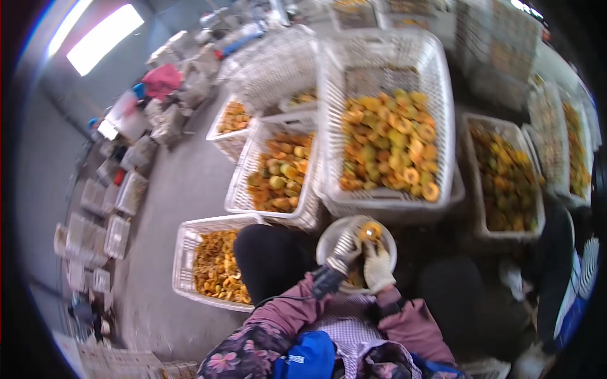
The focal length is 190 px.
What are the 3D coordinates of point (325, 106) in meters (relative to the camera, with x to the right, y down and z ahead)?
(0.036, -0.241, 0.497)

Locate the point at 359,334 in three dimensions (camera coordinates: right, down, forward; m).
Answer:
(0.099, 0.294, 0.318)

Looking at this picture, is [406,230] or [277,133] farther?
[277,133]

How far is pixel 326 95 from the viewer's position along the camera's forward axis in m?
0.50

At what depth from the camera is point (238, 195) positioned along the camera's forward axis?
81.4 cm

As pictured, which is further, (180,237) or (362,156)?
(180,237)

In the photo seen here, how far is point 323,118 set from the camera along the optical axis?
502 millimetres

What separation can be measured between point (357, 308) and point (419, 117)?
0.60m

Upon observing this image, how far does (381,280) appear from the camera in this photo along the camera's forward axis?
35.2 centimetres

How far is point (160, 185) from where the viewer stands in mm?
1590

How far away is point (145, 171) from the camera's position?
185.4 cm

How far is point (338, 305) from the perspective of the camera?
1.381 ft

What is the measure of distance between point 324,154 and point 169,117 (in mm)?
2733

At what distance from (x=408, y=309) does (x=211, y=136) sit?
4.016 feet

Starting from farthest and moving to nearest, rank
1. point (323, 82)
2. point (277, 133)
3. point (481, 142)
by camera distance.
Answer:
1. point (277, 133)
2. point (481, 142)
3. point (323, 82)

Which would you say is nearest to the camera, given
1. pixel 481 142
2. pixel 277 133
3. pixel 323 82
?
pixel 323 82

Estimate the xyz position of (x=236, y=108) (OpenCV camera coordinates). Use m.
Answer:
(-0.490, -0.557, 1.114)

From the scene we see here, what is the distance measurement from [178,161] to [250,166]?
1386 millimetres

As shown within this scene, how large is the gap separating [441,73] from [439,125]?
157 millimetres

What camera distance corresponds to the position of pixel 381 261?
0.38 meters

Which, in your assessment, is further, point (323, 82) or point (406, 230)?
point (406, 230)

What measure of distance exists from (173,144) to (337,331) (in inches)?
93.61

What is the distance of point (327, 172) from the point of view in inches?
21.42
